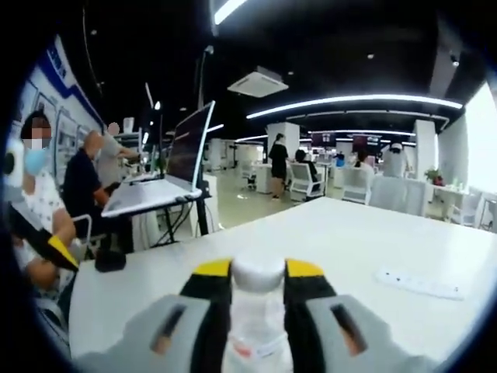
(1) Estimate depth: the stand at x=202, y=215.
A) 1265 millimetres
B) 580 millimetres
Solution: B) 580 millimetres
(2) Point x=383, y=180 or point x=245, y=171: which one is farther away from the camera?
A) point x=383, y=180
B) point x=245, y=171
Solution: B) point x=245, y=171
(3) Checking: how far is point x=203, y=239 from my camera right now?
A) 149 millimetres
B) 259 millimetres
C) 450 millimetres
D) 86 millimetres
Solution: C) 450 millimetres
